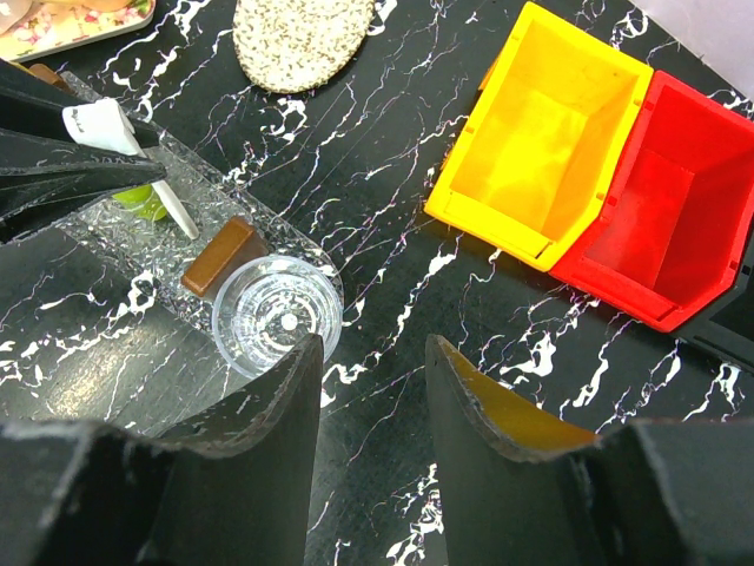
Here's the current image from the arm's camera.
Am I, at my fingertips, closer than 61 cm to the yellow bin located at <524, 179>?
Yes.

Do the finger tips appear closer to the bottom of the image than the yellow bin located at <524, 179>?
Yes.

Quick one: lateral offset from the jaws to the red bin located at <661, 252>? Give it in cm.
Something like 27.0 cm right.

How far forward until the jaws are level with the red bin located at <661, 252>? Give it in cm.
Around 22.5 cm to go.

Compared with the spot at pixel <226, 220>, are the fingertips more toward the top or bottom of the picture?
The fingertips are nearer the bottom of the picture than the spot at pixel <226, 220>.

